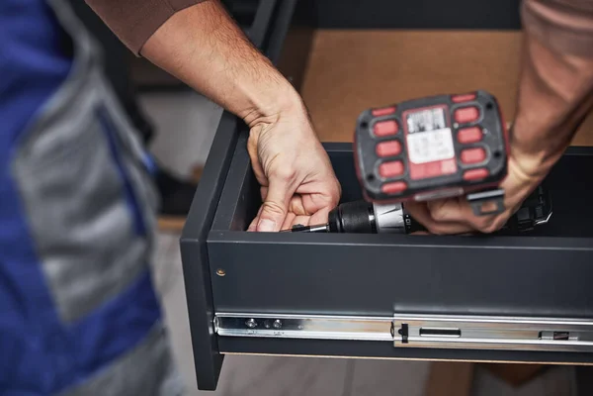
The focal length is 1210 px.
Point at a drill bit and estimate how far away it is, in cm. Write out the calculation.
Pixel: (308, 229)
Opposite edges: (281, 231), (328, 228)
Span in pixels = sqrt((328 - 281)**2 + (231 - 228)**2) = 47 px
Physical span ~ 4.2 cm
Depth = focal length * physical span / span in pixels = 1210 * 4.2 / 47 = 108.1 cm
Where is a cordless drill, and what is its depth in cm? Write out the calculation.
Pixel: (408, 224)
Opposite edges: (286, 230), (550, 212)
Span in pixels = sqrt((550 - 286)**2 + (230 - 212)**2) = 265 px
Physical span ~ 23.1 cm
Depth = focal length * physical span / span in pixels = 1210 * 23.1 / 265 = 105.5 cm
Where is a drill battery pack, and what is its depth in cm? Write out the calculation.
Pixel: (433, 149)
Opposite edges: (356, 157), (508, 142)
Span in pixels = sqrt((508 - 356)**2 + (157 - 142)**2) = 153 px
Physical span ~ 12.0 cm
Depth = focal length * physical span / span in pixels = 1210 * 12.0 / 153 = 94.9 cm
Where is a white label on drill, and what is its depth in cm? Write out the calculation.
Pixel: (429, 137)
Opposite edges: (423, 110), (433, 161)
Span in pixels = sqrt((433 - 423)**2 + (161 - 110)**2) = 52 px
Physical span ~ 4.1 cm
Depth = focal length * physical span / span in pixels = 1210 * 4.1 / 52 = 95.4 cm
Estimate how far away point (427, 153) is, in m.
0.94
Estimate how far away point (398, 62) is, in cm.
139.8
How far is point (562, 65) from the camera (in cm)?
93.1
